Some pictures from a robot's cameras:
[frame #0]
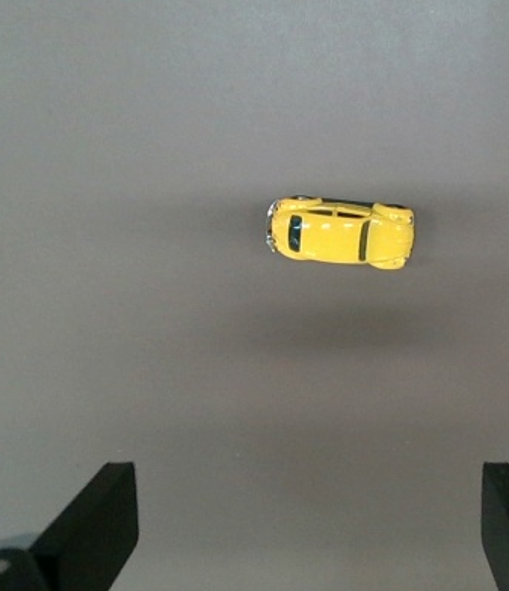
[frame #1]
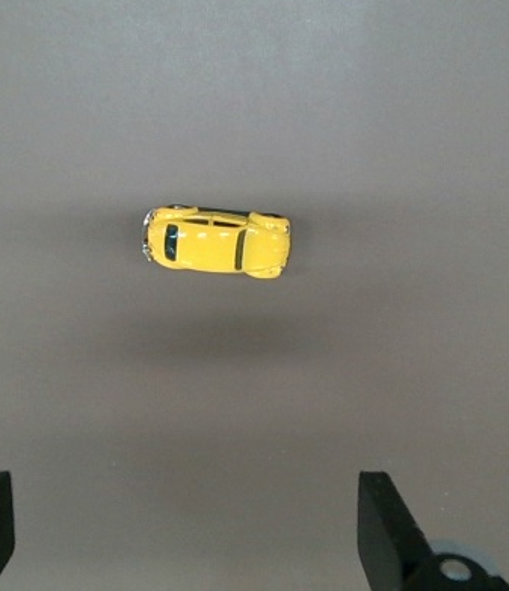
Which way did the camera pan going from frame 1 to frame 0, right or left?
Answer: left
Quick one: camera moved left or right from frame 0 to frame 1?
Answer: right
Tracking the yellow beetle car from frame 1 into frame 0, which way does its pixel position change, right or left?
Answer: right
